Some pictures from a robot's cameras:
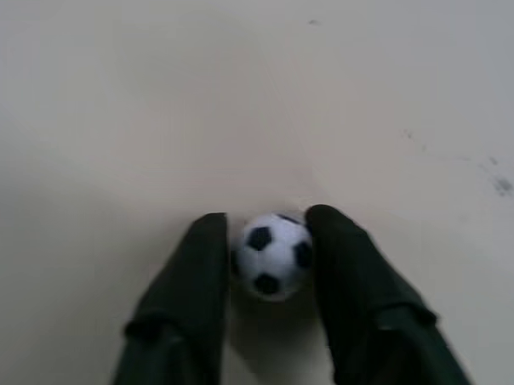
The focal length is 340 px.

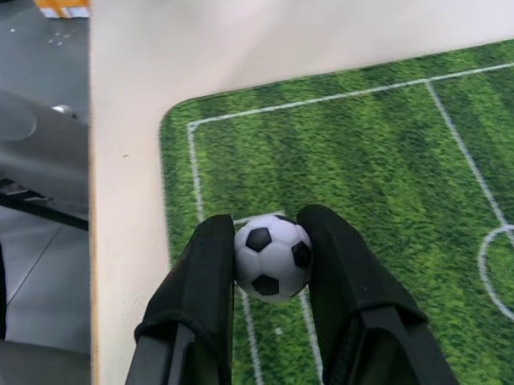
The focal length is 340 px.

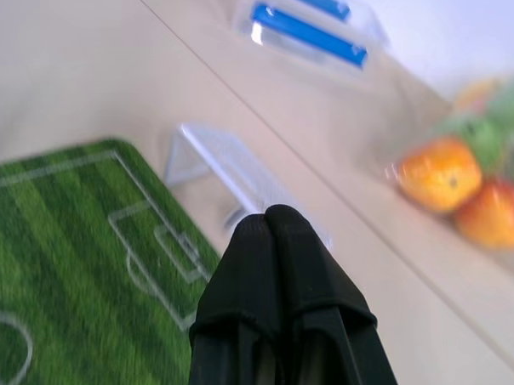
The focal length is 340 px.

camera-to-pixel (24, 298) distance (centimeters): 15.5
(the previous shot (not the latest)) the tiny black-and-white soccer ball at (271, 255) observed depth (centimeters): 8.0
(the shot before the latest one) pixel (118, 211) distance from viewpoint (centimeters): 13.3
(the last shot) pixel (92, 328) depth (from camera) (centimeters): 15.8
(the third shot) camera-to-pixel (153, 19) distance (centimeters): 38.7
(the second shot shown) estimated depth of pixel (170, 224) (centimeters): 12.9
